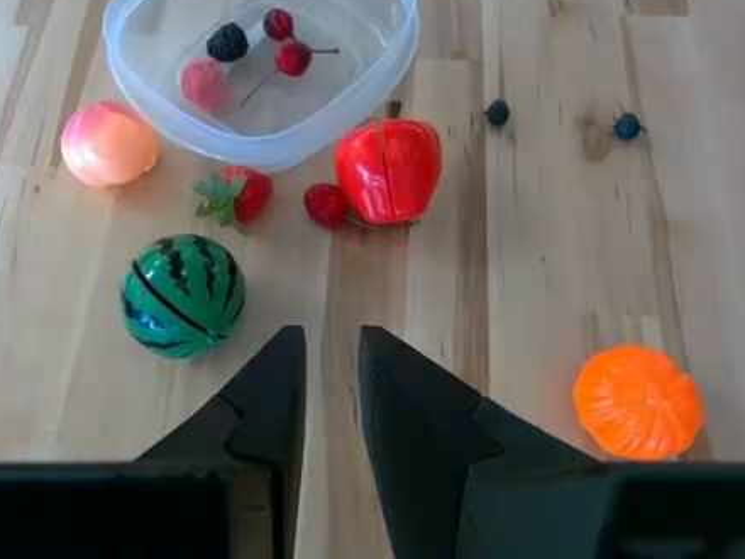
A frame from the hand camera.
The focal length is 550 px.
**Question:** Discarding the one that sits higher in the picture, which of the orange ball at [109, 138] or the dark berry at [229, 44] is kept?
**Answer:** the orange ball

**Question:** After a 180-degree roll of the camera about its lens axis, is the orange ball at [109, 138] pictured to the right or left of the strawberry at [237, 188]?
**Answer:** right

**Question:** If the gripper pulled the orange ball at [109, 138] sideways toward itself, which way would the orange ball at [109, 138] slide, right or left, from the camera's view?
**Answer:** right

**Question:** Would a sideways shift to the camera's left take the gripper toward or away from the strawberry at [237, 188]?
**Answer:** toward

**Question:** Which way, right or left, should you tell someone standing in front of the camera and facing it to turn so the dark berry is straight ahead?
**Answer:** right

